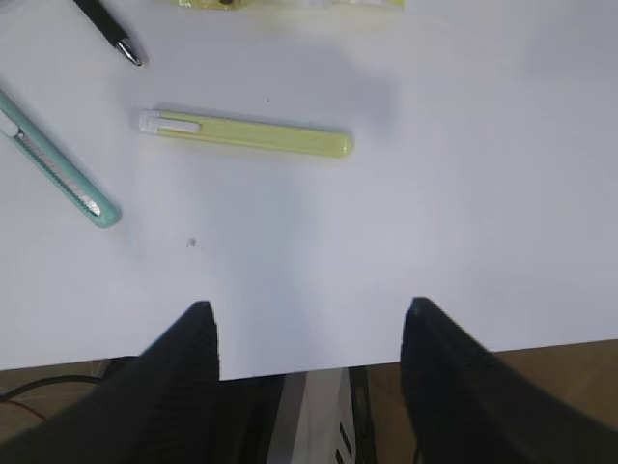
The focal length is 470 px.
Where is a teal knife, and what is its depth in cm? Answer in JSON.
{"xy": [58, 164], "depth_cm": 30.0}
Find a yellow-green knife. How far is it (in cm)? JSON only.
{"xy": [249, 135], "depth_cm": 28.6}
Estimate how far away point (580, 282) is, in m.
0.296
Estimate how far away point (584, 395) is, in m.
1.132
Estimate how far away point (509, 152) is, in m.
0.285
